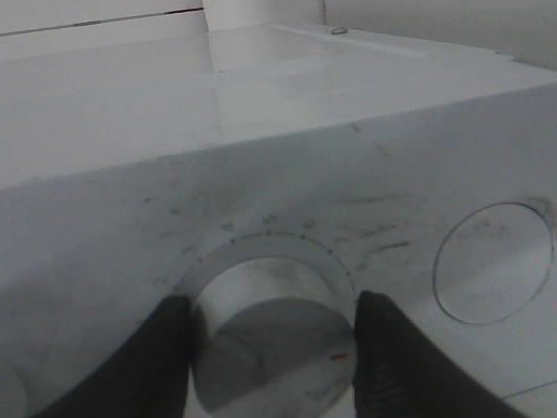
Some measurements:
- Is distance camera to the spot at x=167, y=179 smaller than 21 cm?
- Yes.
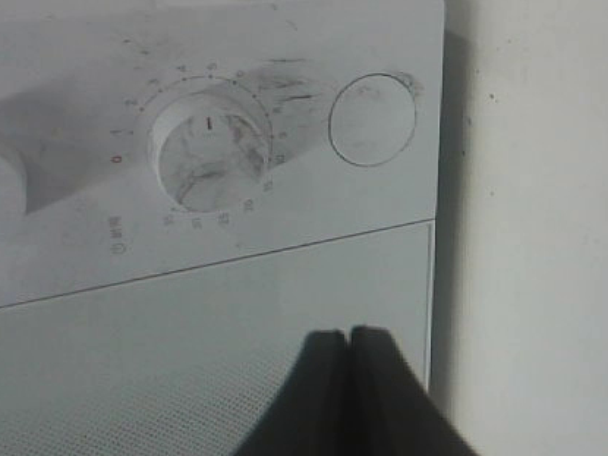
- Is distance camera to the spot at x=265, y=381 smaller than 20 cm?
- No.
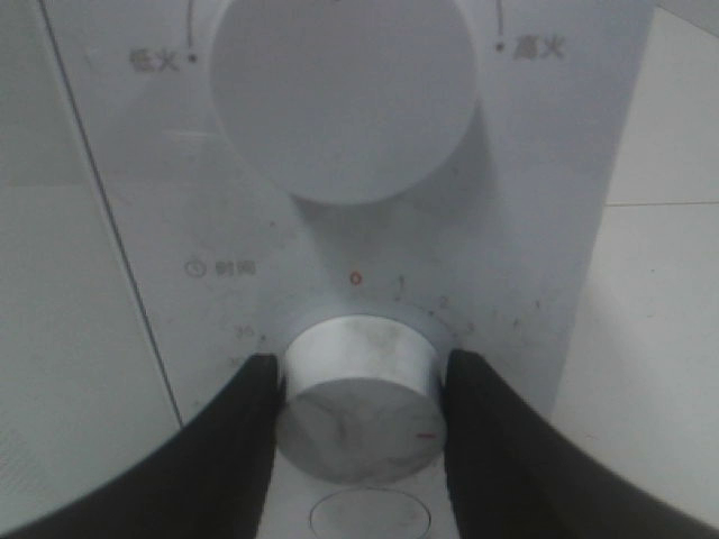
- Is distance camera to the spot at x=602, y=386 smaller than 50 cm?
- Yes.
